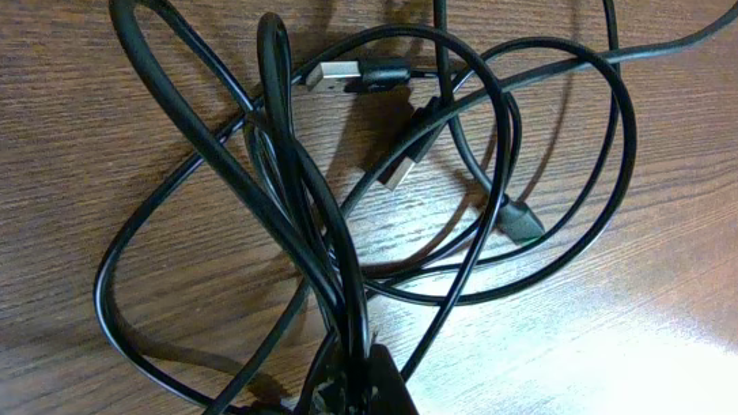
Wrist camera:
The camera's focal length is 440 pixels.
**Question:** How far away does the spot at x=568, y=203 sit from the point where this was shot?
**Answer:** 22.2 centimeters.

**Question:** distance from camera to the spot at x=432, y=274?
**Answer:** 18.4 centimeters.

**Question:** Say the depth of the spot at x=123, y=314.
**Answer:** 12.4 centimeters.

